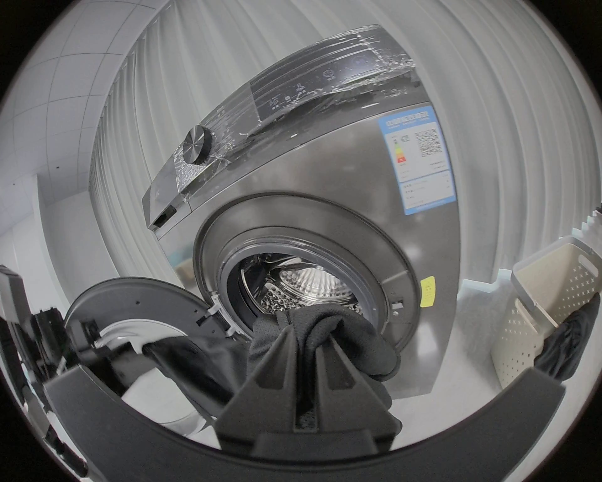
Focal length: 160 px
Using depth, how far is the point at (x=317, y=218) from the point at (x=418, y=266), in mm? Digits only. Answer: 149
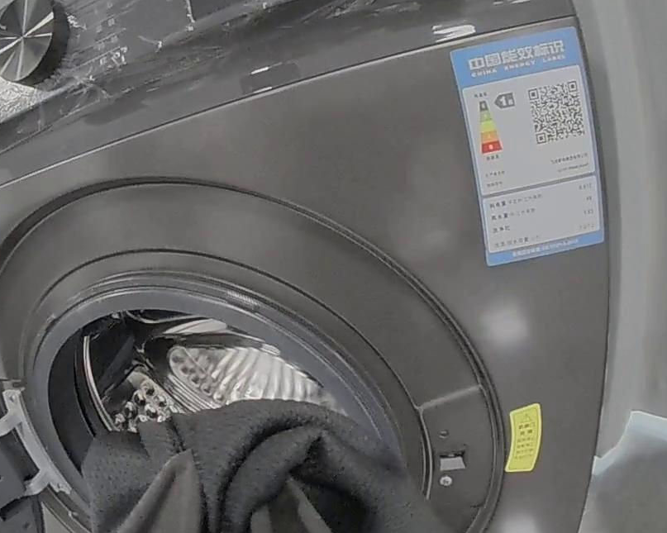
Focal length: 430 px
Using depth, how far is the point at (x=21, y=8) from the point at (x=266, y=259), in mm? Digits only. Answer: 225
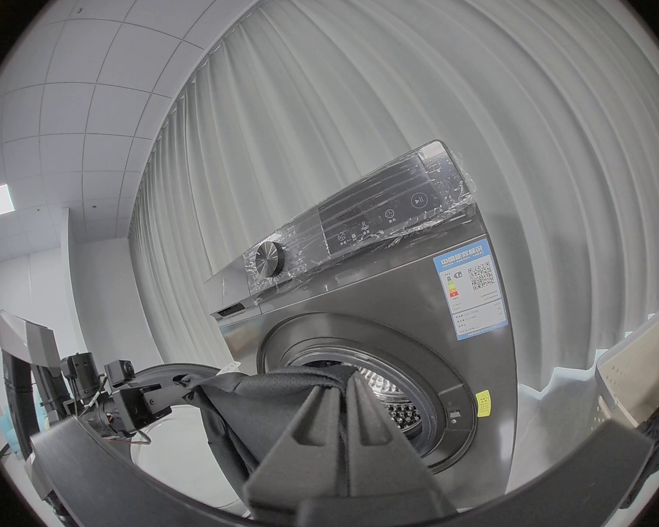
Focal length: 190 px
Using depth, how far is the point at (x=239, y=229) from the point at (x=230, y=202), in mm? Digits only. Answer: 175
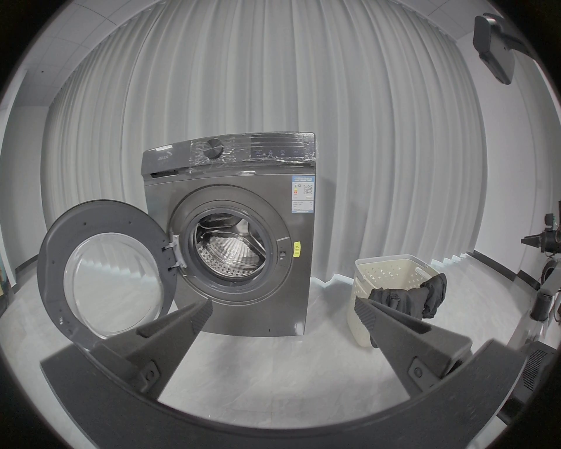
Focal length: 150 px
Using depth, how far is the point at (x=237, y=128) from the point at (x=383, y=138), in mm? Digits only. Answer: 914
